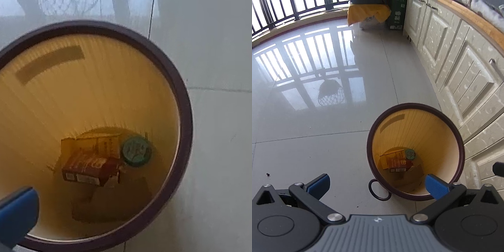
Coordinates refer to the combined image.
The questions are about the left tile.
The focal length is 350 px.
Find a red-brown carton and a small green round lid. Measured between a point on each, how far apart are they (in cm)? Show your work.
Red-brown carton: pixel (90, 170), depth ≈ 49.6 cm
Small green round lid: pixel (136, 149), depth ≈ 56.5 cm
Difference across the image ≈ 6.7 cm
Depth difference = 56.5 - 49.6 = 6.9 cm
Distance = sqrt(difference across the image^2 + depth difference^2) = sqrt(6.7^2 + 6.9^2) = 9.6 cm
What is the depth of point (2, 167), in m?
0.393
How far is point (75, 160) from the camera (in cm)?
51.7
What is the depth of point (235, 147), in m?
0.575
